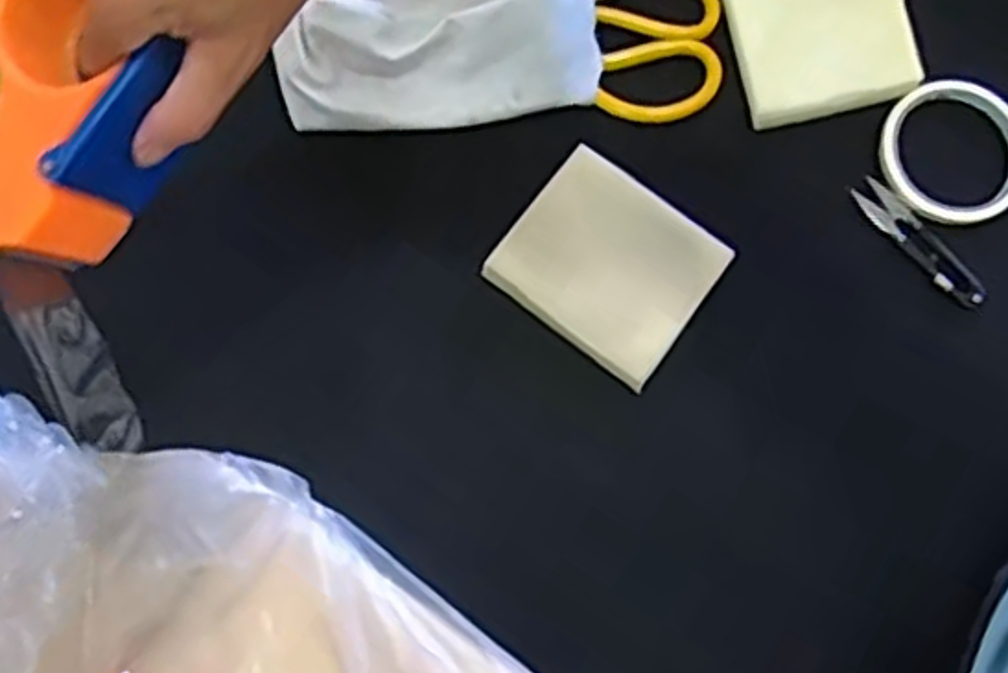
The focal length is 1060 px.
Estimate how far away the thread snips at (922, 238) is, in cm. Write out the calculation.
Endpoints: (855, 187), (979, 307)
Physical size ≈ 10.8 cm
Apparent size = √((979 − 855)² + (307 − 187)²) = 173 px
Distance from the camera = focal length × physical size ÷ apparent size = 1060 × 10.8 ÷ 173 = 66.2 cm
